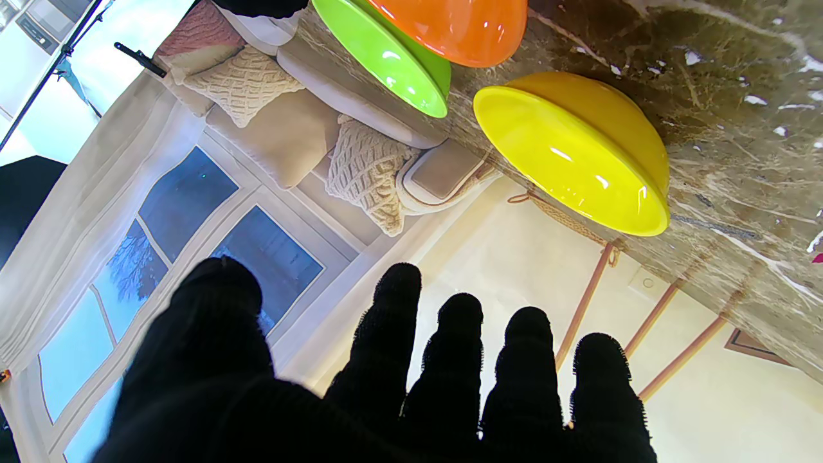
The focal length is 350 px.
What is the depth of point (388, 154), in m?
0.669
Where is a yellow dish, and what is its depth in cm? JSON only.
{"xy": [604, 143], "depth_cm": 16.7}
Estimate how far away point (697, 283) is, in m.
0.417
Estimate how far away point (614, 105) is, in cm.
18.5
